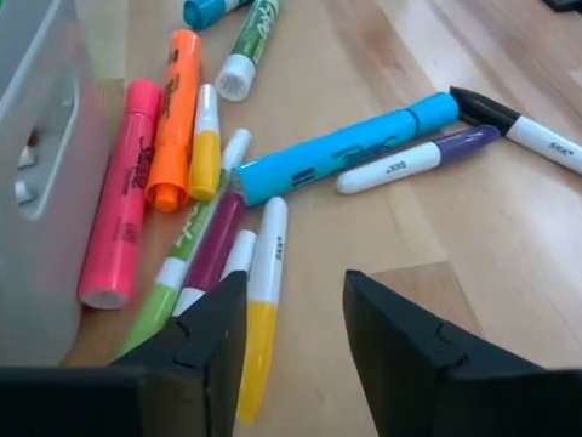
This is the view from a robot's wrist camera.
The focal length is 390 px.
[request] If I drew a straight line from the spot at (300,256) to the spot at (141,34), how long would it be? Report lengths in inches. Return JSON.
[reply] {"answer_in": 7.5}
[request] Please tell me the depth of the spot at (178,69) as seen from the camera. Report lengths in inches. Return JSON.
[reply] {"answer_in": 8.2}
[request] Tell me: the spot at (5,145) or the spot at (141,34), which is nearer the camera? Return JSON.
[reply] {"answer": "spot at (5,145)"}
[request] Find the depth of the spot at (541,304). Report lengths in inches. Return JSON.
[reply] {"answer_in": 6.2}
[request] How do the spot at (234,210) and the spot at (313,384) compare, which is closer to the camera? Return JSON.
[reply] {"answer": "spot at (313,384)"}
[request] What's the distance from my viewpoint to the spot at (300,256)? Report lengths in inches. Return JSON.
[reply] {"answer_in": 6.4}
